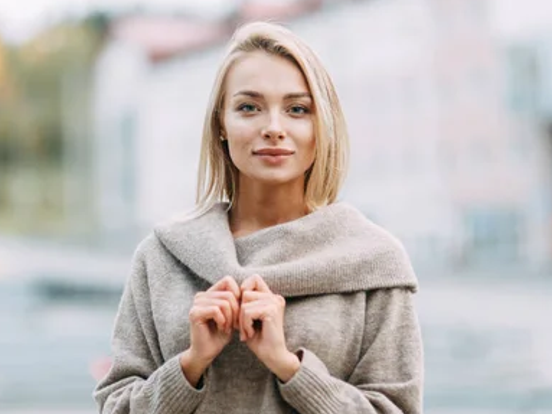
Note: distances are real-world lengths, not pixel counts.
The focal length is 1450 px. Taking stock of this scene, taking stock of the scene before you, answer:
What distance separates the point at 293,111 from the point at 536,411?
10.1 m

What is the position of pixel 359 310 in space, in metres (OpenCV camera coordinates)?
(0.13, 0.17, 2.32)

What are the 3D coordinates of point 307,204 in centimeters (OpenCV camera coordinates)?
(5, 0, 243)

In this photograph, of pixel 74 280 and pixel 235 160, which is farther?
pixel 74 280

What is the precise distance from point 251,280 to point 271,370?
0.47 feet

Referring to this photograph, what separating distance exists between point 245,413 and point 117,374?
26 cm

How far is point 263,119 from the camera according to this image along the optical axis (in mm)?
2353

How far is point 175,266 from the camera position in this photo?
2408 mm

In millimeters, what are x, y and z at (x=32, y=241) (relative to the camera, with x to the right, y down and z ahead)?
(-12608, 1788, 74408)

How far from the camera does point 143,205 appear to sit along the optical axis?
70929 millimetres

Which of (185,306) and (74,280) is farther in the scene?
(74,280)

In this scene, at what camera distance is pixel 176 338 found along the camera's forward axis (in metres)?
2.32

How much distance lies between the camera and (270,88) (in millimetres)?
2341

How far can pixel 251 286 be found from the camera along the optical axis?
2.19m

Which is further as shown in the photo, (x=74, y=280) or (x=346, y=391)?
(x=74, y=280)

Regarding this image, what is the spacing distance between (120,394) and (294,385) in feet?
1.12

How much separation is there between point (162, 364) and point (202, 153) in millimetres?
371

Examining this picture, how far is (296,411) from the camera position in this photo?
2.27m

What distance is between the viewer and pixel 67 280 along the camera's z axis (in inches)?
1032

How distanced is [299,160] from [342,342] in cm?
31

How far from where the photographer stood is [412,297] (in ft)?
7.73
